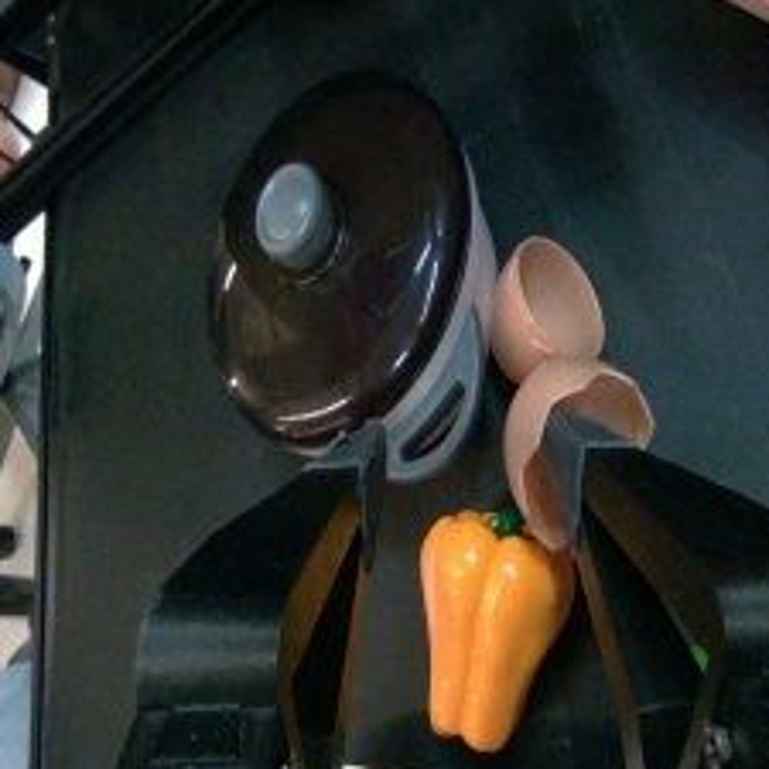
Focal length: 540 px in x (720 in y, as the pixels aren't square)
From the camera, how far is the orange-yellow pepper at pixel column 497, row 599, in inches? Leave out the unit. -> 6.7
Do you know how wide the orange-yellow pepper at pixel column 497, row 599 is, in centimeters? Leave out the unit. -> 4.3
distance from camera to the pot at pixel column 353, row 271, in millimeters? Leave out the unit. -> 184
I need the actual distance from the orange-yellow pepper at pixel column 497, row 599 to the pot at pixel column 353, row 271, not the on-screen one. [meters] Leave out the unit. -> 0.094
